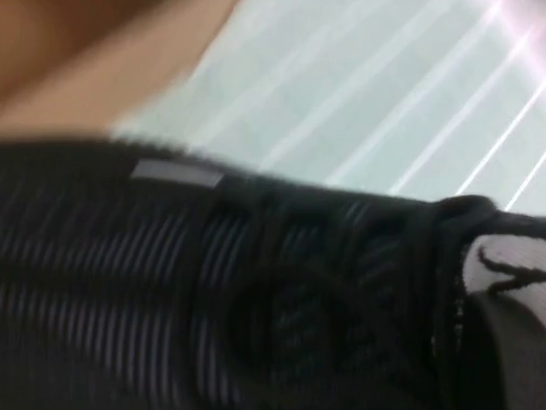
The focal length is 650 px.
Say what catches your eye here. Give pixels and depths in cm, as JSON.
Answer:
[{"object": "held sneaker", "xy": [201, 290], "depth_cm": 13.0}]

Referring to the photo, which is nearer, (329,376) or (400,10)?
(329,376)

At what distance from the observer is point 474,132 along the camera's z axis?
0.513m

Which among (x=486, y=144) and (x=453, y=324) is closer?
(x=453, y=324)

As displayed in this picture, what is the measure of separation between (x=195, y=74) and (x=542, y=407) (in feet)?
1.191

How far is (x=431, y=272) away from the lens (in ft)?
0.392

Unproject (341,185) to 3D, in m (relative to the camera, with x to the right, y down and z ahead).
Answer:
(0.046, -0.013, 0.434)

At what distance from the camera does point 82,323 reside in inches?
5.20

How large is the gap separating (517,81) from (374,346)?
1.642 ft

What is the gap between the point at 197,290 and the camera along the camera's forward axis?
13.0 cm

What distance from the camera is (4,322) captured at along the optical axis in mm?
137

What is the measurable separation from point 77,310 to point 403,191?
35.1 centimetres

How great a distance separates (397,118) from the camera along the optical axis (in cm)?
47.9

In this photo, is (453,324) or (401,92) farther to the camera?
(401,92)

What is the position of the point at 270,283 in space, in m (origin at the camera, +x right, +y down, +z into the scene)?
(0.000, 0.016, 0.128)

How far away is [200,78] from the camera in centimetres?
41.0

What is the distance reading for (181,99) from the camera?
0.399 metres

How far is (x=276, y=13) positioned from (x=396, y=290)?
1.212ft
